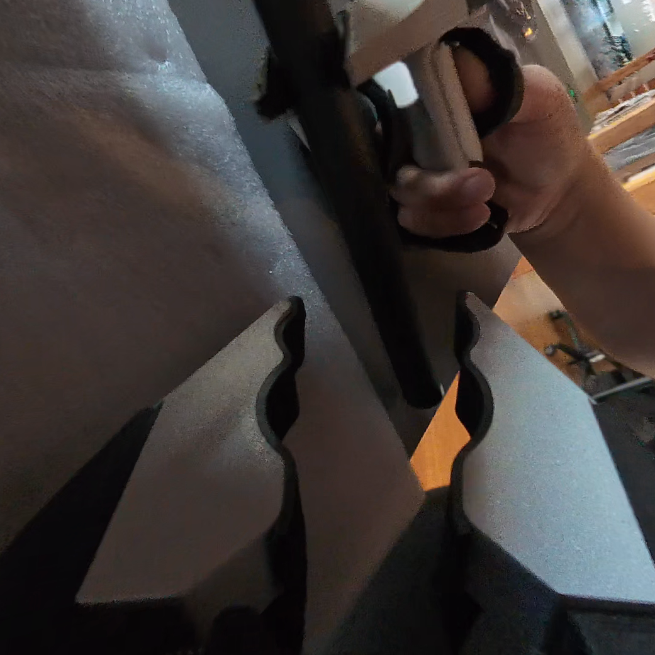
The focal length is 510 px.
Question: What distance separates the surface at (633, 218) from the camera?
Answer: Its depth is about 28 cm.

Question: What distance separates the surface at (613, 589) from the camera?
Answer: Its depth is about 6 cm.

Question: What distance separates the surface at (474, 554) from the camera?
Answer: Its depth is about 7 cm.

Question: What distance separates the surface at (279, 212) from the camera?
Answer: Its depth is about 19 cm.

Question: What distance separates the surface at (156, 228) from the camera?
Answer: Its depth is about 15 cm.

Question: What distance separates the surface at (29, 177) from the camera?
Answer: Its depth is about 13 cm.

